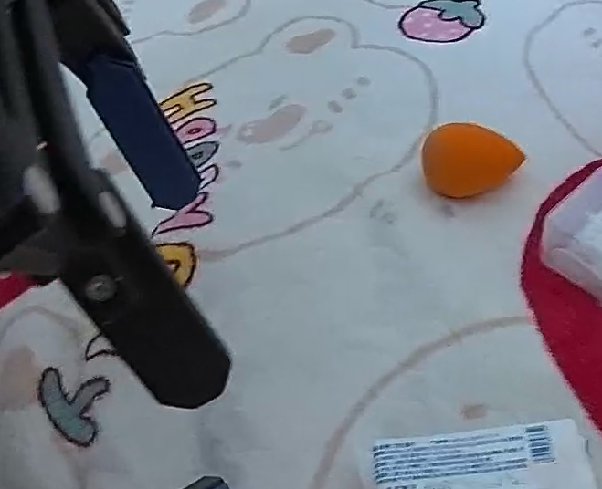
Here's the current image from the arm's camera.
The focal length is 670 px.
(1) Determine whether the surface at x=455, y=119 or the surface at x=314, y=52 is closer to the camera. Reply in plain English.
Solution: Between the surface at x=314, y=52 and the surface at x=455, y=119, the nearer to the camera turns out to be the surface at x=455, y=119.
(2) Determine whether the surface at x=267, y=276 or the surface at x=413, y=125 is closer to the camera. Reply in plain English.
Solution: Between the surface at x=413, y=125 and the surface at x=267, y=276, the nearer to the camera turns out to be the surface at x=267, y=276.
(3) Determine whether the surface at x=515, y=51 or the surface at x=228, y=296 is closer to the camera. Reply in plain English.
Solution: Between the surface at x=228, y=296 and the surface at x=515, y=51, the nearer to the camera turns out to be the surface at x=228, y=296.
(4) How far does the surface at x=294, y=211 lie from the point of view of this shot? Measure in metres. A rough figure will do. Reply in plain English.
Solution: The z-distance from the camera to the surface at x=294, y=211 is 0.36 metres.
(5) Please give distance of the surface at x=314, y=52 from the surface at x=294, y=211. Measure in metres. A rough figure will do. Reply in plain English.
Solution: The surface at x=314, y=52 and the surface at x=294, y=211 are 0.17 metres apart.
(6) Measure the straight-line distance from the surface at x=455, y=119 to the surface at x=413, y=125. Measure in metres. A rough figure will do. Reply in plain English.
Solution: The surface at x=455, y=119 and the surface at x=413, y=125 are 0.03 metres apart.
